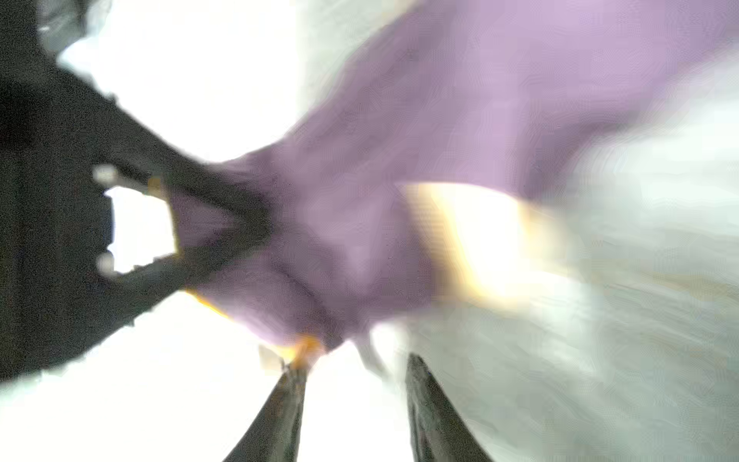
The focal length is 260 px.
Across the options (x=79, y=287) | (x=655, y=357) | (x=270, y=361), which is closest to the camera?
(x=79, y=287)

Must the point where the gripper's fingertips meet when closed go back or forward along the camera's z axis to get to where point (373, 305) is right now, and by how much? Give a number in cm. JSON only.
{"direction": "forward", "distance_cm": 2.6}

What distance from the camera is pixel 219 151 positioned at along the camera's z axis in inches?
5.80

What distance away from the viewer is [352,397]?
123 millimetres

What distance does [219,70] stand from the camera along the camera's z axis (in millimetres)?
148

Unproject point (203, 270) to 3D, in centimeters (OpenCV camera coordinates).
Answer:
(-5.9, 1.6, 10.0)

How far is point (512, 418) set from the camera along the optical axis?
10.6 centimetres

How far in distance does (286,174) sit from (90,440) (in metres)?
0.204

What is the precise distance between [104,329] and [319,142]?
0.101m

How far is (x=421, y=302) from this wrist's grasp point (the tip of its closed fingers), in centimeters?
4.1

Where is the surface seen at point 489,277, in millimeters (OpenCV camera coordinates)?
(55, 20, 109)

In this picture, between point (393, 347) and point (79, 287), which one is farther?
point (393, 347)

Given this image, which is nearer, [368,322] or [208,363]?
[368,322]

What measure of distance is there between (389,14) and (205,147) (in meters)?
0.118

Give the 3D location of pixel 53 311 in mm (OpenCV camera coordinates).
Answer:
(-73, 20, 62)

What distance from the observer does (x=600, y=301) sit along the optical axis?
9.9 centimetres

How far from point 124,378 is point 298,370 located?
0.155 m

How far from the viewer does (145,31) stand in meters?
0.165

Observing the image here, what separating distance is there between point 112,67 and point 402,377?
0.251 metres

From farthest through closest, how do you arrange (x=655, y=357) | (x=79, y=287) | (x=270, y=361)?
(x=270, y=361) > (x=655, y=357) > (x=79, y=287)

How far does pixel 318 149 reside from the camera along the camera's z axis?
13.0cm

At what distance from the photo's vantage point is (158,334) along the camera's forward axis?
0.156 m

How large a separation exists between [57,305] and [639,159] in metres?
0.182

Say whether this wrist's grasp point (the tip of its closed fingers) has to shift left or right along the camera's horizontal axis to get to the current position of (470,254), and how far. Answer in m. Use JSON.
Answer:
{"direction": "right", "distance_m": 0.049}

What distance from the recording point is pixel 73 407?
166 millimetres

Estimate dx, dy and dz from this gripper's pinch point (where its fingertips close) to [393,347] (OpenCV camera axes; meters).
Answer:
(0.018, 0.002, 0.024)
